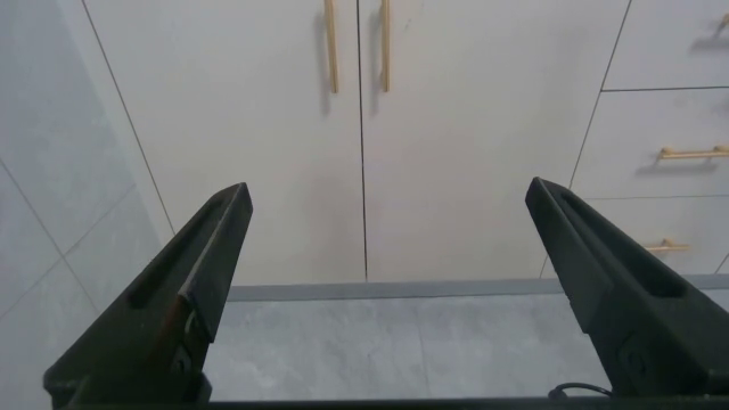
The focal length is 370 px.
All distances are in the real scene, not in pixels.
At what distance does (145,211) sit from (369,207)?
17.57 inches

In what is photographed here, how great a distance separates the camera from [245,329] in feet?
2.997

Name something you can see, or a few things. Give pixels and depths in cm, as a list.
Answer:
- double cabinet doors (362,125): 65.9 cm

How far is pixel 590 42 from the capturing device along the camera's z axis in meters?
0.588

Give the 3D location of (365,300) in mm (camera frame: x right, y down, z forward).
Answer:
(4, 229, 969)

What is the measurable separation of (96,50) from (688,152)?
1073 mm

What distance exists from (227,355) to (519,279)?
723mm

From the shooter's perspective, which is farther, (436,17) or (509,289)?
(509,289)

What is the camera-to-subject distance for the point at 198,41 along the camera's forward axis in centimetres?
56.4

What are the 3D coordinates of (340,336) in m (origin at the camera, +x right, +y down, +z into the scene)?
(-0.057, 0.302, 0.902)

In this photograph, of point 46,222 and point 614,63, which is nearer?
point 46,222

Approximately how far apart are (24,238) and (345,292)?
63.0 centimetres

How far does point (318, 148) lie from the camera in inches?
26.78

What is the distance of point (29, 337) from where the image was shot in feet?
1.557

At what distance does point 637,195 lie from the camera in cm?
77.3

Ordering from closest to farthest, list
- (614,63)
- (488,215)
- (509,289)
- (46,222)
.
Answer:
(46,222), (614,63), (488,215), (509,289)

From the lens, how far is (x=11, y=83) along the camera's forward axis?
460 mm

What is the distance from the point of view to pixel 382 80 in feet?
1.967
